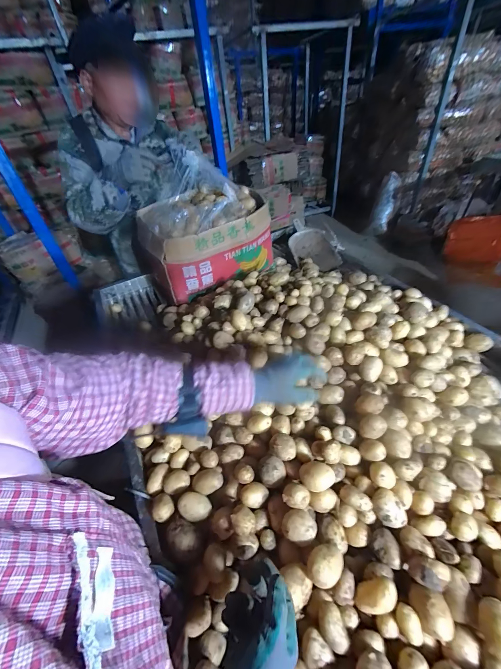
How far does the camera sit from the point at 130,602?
256mm

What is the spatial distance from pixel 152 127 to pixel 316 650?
1.564 metres

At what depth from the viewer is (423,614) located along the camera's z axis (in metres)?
0.374

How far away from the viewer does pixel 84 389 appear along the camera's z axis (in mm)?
307

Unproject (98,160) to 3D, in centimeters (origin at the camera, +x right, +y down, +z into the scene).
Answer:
(-58.5, -67.2, 104.9)

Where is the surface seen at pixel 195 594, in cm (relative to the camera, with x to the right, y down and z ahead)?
(-9.0, 42.5, 44.5)

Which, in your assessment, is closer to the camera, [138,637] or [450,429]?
[138,637]

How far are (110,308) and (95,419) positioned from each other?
0.918 meters

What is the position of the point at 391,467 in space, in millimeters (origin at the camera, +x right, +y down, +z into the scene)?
(261, 245, 503)

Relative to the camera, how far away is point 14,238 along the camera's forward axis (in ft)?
7.032

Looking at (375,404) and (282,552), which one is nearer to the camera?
(282,552)

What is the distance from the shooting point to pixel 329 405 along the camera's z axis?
24.05 inches

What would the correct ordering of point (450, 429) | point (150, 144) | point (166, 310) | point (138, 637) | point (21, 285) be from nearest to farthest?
point (138, 637) → point (450, 429) → point (166, 310) → point (150, 144) → point (21, 285)

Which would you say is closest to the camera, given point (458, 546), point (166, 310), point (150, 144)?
point (458, 546)

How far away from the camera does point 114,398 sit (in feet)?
1.172

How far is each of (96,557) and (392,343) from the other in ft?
2.293

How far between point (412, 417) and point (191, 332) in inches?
23.04

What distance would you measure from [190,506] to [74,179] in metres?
1.208

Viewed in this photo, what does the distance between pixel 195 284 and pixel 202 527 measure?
2.294 ft

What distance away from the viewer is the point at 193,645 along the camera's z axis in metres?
0.405

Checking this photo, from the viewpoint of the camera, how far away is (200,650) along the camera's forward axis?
40.0 cm

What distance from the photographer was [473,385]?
2.197ft

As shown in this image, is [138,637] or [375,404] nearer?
[138,637]
